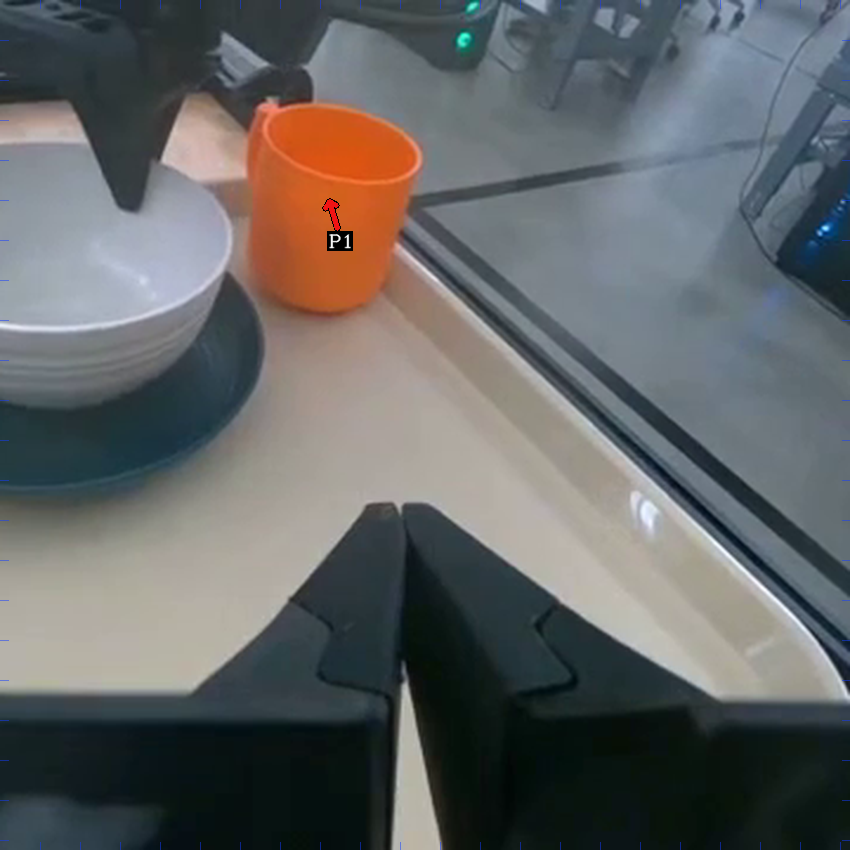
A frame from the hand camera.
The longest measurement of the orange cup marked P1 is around 119 mm.
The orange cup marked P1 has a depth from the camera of 386 mm.
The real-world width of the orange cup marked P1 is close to 84 mm.
